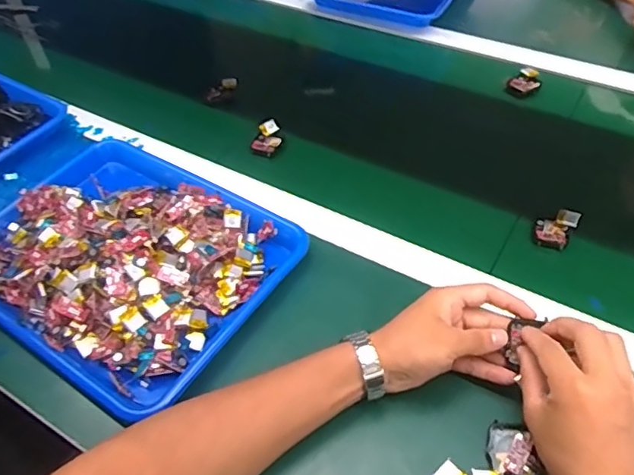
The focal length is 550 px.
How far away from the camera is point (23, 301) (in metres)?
0.537

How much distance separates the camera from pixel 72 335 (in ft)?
1.701

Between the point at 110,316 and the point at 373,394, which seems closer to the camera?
the point at 373,394

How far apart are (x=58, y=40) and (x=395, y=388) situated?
124.7 cm

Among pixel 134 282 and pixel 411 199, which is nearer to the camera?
pixel 134 282

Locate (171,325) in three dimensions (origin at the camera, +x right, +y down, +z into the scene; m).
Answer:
(-0.135, 0.082, 0.511)

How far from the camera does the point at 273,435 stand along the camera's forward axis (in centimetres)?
41.5

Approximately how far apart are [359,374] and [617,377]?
0.600ft

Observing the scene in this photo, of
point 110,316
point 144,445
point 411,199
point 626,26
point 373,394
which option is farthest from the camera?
point 626,26

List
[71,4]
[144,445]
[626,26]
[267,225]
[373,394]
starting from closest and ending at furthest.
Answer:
[144,445] < [373,394] < [267,225] < [626,26] < [71,4]

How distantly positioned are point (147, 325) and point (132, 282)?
0.148ft

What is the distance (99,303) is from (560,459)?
0.410 metres

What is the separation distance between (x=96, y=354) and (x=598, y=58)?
83.5 cm

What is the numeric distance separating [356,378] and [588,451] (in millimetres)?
168

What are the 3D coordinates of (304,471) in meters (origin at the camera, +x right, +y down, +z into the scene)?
(-0.010, 0.186, 0.435)

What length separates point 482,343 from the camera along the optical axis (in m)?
0.444

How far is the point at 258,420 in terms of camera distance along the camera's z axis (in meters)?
0.409

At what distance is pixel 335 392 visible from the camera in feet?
1.402

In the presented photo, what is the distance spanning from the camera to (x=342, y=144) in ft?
5.305

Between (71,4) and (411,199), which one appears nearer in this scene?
(411,199)

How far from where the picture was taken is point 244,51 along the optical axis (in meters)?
1.933

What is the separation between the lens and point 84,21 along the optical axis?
1.324 meters

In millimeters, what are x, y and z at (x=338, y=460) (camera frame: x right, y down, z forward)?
(17, 180, 440)
